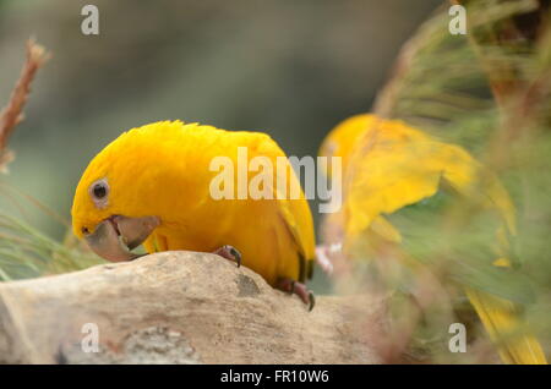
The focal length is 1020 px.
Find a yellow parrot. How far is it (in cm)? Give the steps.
Position in the image: (415, 180)
Opposite edges: (347, 119), (545, 361)
Apparent size = √((545 − 347)² + (361 − 119)²) = 313 px
Actual size ≈ 29.0 cm
Distance = focal length × actual size ÷ apparent size = 1020 × 29.0 ÷ 313 = 94.5 cm
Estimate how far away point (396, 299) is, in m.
0.952
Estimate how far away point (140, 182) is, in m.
1.106
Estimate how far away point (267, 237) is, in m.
1.190
